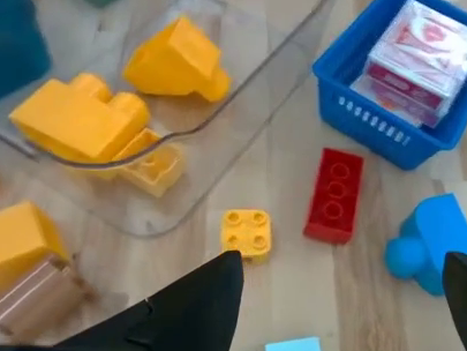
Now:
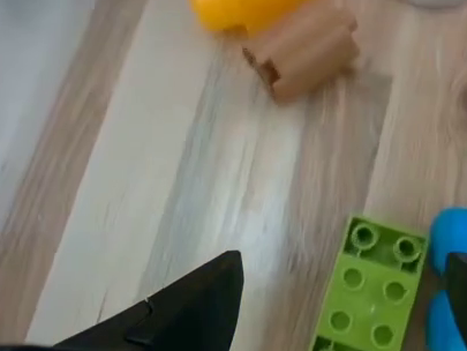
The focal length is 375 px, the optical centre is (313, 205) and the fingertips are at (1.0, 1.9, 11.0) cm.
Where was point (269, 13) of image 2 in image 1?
[10, 274]
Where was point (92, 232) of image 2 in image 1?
out of view
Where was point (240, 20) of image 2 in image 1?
out of view
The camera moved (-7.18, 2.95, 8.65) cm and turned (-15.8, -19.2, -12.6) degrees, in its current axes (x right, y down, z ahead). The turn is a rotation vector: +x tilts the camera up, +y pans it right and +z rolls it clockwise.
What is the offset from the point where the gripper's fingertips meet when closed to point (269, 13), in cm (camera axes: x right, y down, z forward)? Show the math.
In image 1: (10, 274)
Lens distortion: small
With the camera's turn undone = (10, 274) rotated by (15.8, 19.2, 12.6) degrees = (181, 123)
Shift in y = 123 - 13 = 110 px
Pixels from centre = 123 - 205 = -82 px
Depth = (focal length * move down - pixels from centre * move ahead) / shift = (375 * 2.95 - (-82) * 8.65) / 110 = (1106.25 - (-709.3)) / 110 = 1815.55 / 110 = 16.5 cm
Right of the camera = (x - centre x) * depth / focal length = (269 - 313) * 16.5 / 375 = -1.9 cm
Down from the camera = (y - centre y) * depth / focal length = (13 - 205) * 16.5 / 375 = -8.4 cm
Offset = (right, down, depth) - fingertips = (-1.9, -8.4, 16.5) - (1.0, 1.9, 11.0) = (-2.9, -10.3, 5.5) cm
Between the fingers? no
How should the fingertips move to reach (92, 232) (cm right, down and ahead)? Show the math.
In image 1: out of view, so can't triangulate
Depth by eye: about 17.1 cm
Right of the camera = (x - centre x) * depth / focal length = (92 - 313) * 17.1 / 375 = -10.1 cm
Down from the camera = (y - centre y) * depth / focal length = (232 - 205) * 17.1 / 375 = 1.2 cm
Offset = (right, down, depth) - fingertips = (-10.1, 1.2, 17.1) - (1.0, 1.9, 11.0) = (-11.1, -0.7, 6.1) cm
Between the fingers? no
